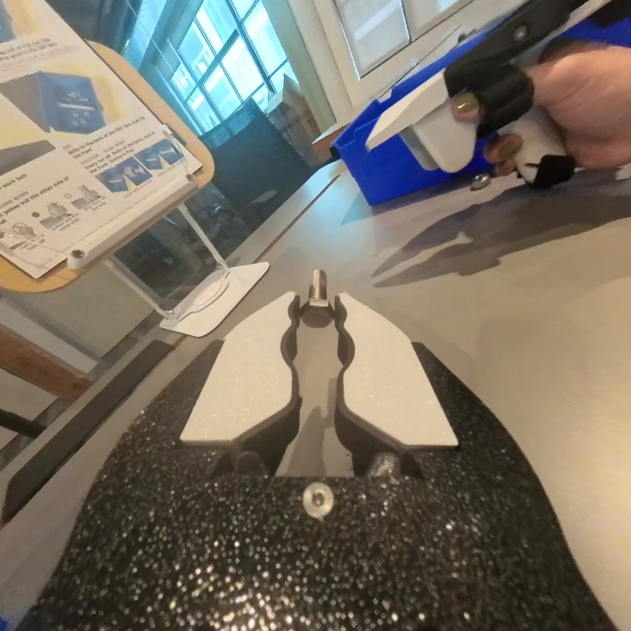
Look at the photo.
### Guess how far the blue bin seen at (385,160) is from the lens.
0.34 metres.

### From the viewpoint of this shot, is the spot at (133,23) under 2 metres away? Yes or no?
No.

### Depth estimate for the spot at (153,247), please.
3.60 metres.

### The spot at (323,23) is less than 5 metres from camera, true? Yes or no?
Yes.

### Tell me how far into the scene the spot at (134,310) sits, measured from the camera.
3.33 metres.

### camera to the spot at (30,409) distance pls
2.77 metres.

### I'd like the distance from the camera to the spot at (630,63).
0.14 metres.

